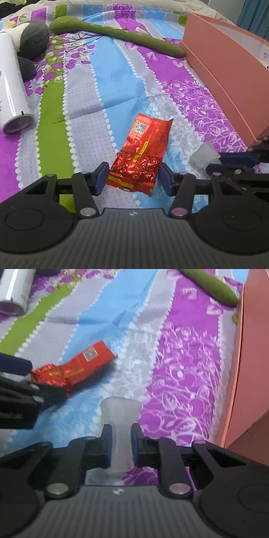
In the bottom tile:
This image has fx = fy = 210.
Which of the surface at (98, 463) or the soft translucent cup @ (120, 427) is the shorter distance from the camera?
the surface at (98, 463)
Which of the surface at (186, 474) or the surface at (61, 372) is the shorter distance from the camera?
the surface at (186, 474)
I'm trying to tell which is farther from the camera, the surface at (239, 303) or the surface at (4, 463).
the surface at (239, 303)
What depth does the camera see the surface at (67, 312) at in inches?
10.7 in
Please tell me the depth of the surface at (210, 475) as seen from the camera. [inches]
2.9 in
